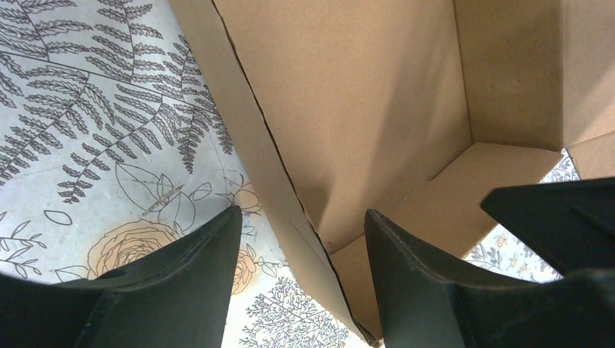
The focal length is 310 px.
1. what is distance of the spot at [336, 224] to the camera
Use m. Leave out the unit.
0.185
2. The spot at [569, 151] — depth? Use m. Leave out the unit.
0.204
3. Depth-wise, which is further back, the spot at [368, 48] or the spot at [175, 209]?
spot at [368, 48]
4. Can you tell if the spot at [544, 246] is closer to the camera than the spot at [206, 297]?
No
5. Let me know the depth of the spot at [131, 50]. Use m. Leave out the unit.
0.118
